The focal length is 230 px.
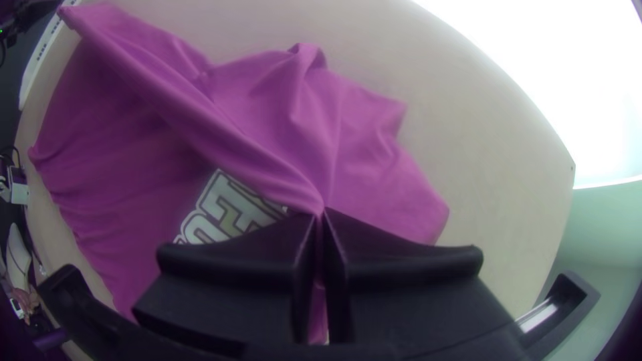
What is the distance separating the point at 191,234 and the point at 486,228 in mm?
295

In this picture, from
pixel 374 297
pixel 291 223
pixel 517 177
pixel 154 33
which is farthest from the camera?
pixel 517 177

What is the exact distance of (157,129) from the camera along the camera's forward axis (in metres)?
0.18

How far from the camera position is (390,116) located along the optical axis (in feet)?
0.65

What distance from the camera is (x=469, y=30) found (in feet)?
0.76

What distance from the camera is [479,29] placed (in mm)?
236

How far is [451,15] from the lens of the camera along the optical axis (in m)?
0.23

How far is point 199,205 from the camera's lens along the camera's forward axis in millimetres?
178

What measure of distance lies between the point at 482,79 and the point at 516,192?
144 millimetres

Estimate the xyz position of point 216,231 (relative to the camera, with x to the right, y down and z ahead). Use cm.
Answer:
(-9.2, 6.9, 17.8)

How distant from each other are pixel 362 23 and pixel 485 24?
214mm

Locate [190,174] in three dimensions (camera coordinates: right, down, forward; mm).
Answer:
(-117, 19, 181)

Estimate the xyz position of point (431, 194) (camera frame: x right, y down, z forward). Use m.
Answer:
(0.097, 0.037, 0.185)

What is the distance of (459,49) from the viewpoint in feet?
0.73

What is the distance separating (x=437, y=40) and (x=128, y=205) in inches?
15.26

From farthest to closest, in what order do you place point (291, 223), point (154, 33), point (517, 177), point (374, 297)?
point (517, 177) > point (154, 33) > point (291, 223) > point (374, 297)

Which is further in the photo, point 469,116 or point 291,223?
point 469,116

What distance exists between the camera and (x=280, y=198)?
4.20 inches

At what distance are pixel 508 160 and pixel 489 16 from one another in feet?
0.79

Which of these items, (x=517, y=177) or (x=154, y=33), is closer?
(x=154, y=33)

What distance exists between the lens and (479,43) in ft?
0.75

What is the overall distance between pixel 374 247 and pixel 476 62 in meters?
0.28

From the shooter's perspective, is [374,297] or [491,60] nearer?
[374,297]
